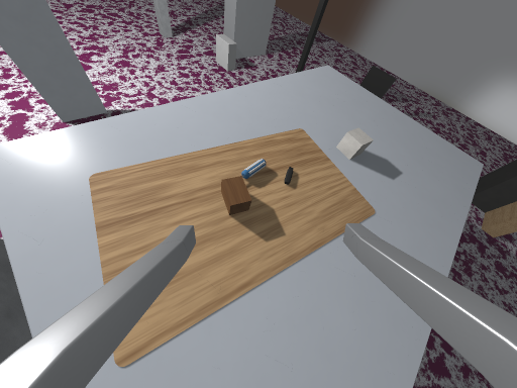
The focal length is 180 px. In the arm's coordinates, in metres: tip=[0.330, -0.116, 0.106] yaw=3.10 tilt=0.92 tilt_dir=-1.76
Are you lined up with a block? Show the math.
Block: at (235, 195)
Going straight down, the gripper lands at: (238, 277)
Error right in the image ≈ -0.014 m
Error up in the image ≈ 0.128 m
Image right, in the arm's axes = (cos(yaw), sin(yaw)) = (cos(3.10), sin(3.10)) = (-0.999, 0.042)
Image up, in the arm's axes = (-sin(yaw), cos(yaw)) = (-0.042, -0.999)
Move = error right × image right + error up × image up = -0.014 × (-0.999, 0.042) + 0.128 × (-0.042, -0.999) = (0.009, -0.128) m
New position = tip + move = (0.330, -0.116) + (0.009, -0.128) = (0.339, -0.244) m
Length of the move = √(0.009² + (-0.128)²) = 0.128 m
Lined up (within 0.02 m)? 0.128 ≥ 0.02, so no
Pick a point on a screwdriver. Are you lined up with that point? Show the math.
Screwdriver: at (253, 169)
Going straight down, the gripper lands at: (238, 277)
Error right in the image ≈ 0.023 m
Error up in the image ≈ 0.210 m
Image right, in the arm's axes = (cos(yaw), sin(yaw)) = (cos(3.10), sin(3.10)) = (-0.999, 0.042)
Image up, in the arm's axes = (-sin(yaw), cos(yaw)) = (-0.042, -0.999)
Move = error right × image right + error up × image up = 0.023 × (-0.999, 0.042) + 0.210 × (-0.042, -0.999) = (-0.032, -0.209) m
New position = tip + move = (0.330, -0.116) + (-0.032, -0.209) = (0.298, -0.325) m
Length of the move = √((-0.032)² + (-0.209)²) = 0.211 m
Lined up (within 0.02 m)? 0.211 ≥ 0.02, so no
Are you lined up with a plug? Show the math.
Plug: at (289, 176)
Going straight down, the gripper lands at: (238, 277)
Error right in the image ≈ 0.106 m
Error up in the image ≈ 0.210 m
Image right, in the arm's axes = (cos(yaw), sin(yaw)) = (cos(3.10), sin(3.10)) = (-0.999, 0.042)
Image up, in the arm's axes = (-sin(yaw), cos(yaw)) = (-0.042, -0.999)
Move = error right × image right + error up × image up = 0.106 × (-0.999, 0.042) + 0.210 × (-0.042, -0.999) = (-0.115, -0.205) m
New position = tip + move = (0.330, -0.116) + (-0.115, -0.205) = (0.215, -0.321) m
Length of the move = √((-0.115)² + (-0.205)²) = 0.235 m
Lined up (within 0.02 m)? 0.235 ≥ 0.02, so no
